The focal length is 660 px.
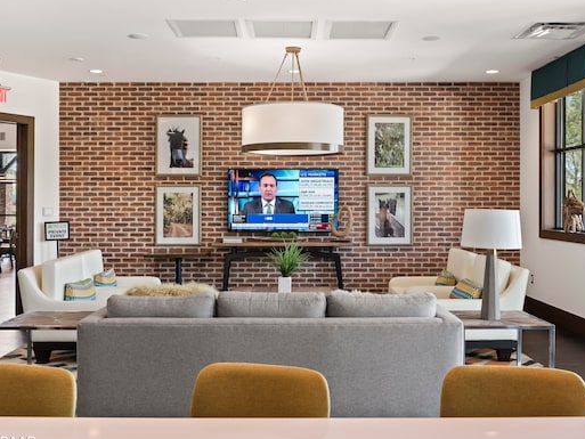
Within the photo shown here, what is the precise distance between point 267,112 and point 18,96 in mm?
4103

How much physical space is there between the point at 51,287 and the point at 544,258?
540cm

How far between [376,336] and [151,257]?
5299mm

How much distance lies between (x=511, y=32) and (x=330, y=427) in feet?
17.3

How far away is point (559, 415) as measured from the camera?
179 cm

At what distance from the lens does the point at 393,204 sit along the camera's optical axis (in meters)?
8.49

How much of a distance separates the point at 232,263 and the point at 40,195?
2.53m

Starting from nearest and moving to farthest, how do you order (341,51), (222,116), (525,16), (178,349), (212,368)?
(212,368)
(178,349)
(525,16)
(341,51)
(222,116)

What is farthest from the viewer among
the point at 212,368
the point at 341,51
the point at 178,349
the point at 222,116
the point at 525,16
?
the point at 222,116

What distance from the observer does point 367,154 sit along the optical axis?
8480 mm

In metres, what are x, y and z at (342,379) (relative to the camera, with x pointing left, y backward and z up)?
(-0.28, -3.65, -0.88)

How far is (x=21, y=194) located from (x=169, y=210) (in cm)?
178

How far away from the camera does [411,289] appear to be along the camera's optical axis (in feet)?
21.7

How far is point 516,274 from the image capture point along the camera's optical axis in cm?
548

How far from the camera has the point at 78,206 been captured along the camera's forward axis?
28.2ft

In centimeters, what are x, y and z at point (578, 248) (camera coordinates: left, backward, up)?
(-297, -679, -30)

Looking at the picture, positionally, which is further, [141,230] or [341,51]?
[141,230]

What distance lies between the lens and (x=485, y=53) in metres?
6.80

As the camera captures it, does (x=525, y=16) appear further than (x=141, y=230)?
No

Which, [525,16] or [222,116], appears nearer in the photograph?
[525,16]

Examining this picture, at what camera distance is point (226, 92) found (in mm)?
8511

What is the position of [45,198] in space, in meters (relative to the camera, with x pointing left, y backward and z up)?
(3.12, -8.41, 0.26)

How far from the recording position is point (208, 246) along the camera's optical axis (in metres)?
8.56
